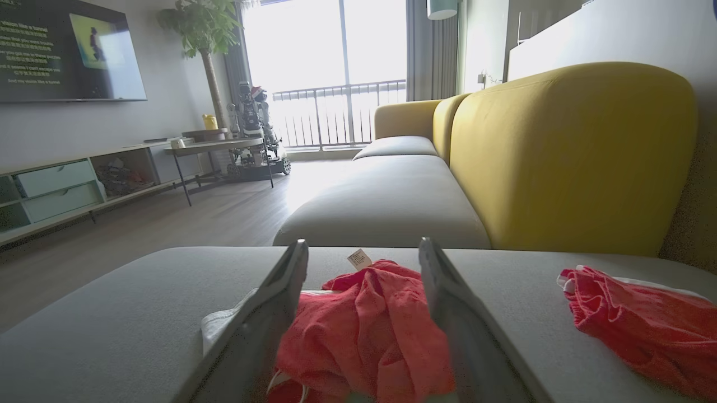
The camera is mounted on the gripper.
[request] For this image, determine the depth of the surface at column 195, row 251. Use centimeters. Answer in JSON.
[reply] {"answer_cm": 58.1}
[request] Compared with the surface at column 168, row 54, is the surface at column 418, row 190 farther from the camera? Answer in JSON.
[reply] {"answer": false}
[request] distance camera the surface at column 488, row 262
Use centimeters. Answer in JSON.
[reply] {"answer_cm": 43.8}
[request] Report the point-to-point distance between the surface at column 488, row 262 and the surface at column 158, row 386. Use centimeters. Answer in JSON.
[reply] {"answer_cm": 44.9}
